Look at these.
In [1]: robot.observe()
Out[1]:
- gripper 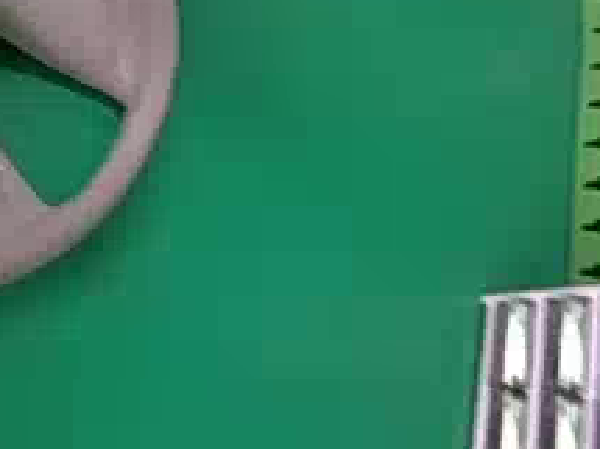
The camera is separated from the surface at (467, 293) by 0.532 m.
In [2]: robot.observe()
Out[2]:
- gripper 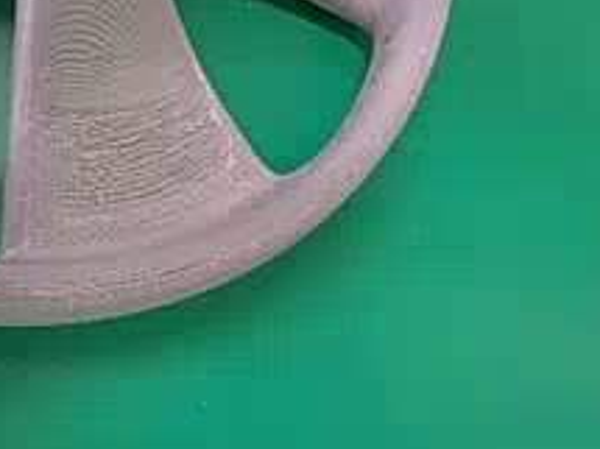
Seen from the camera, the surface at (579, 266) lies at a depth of 0.303 m.
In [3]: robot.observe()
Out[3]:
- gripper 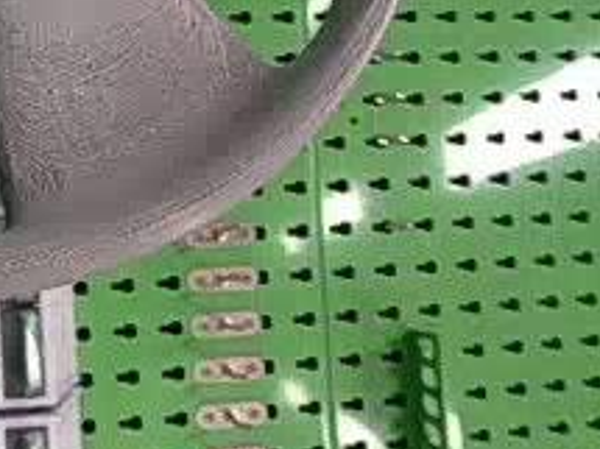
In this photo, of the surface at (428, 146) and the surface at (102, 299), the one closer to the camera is the surface at (102, 299).
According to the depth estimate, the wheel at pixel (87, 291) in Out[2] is 0.156 m from the camera.
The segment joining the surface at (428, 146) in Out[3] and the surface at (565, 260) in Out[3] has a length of 0.212 m.
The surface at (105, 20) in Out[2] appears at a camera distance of 0.185 m.
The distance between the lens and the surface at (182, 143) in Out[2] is 0.198 m.
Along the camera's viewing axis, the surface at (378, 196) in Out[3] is 0.706 m out.
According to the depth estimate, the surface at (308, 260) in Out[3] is 0.678 m from the camera.
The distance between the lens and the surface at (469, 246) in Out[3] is 0.725 m.
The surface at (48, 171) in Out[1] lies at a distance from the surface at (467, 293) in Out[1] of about 0.368 m.
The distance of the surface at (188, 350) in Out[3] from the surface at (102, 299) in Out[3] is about 0.107 m.
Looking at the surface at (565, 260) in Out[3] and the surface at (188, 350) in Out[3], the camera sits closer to the surface at (188, 350) in Out[3].
